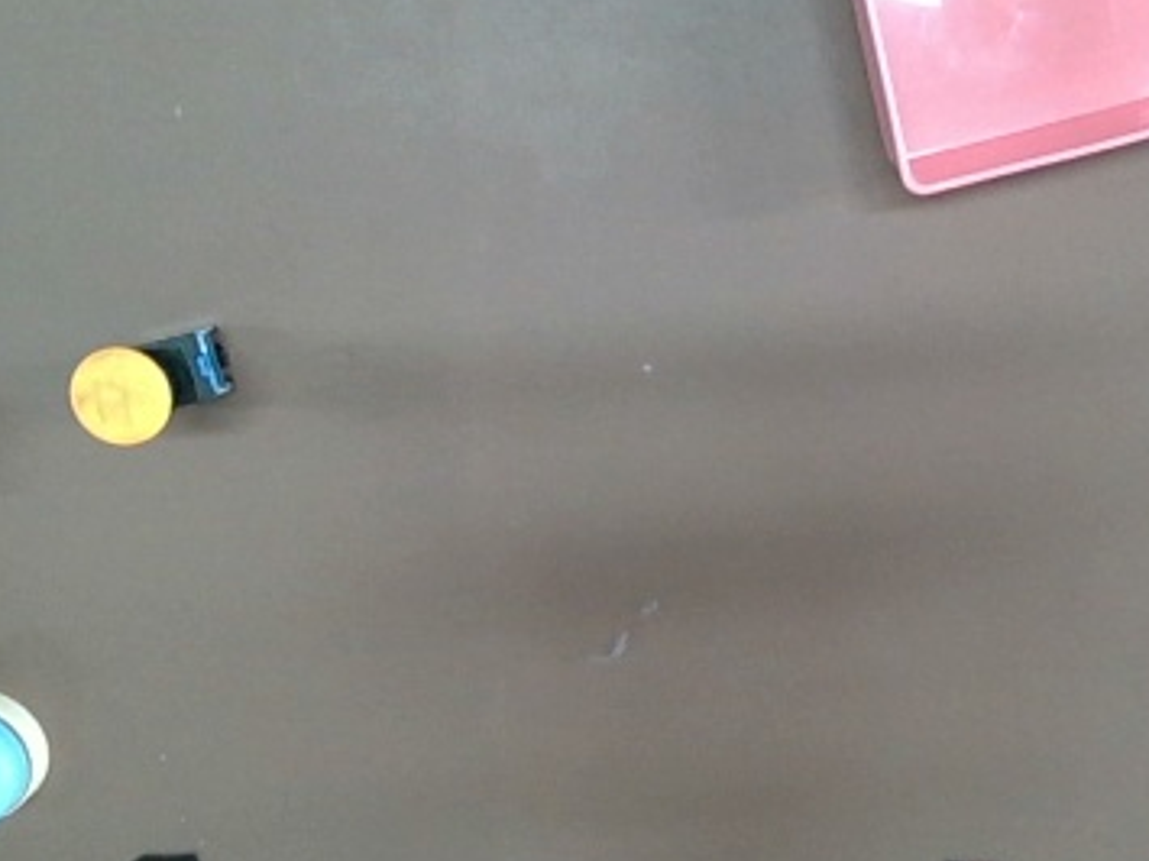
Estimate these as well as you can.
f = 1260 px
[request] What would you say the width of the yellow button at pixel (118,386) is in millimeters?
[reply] 39
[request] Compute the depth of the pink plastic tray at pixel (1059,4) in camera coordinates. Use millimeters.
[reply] 523
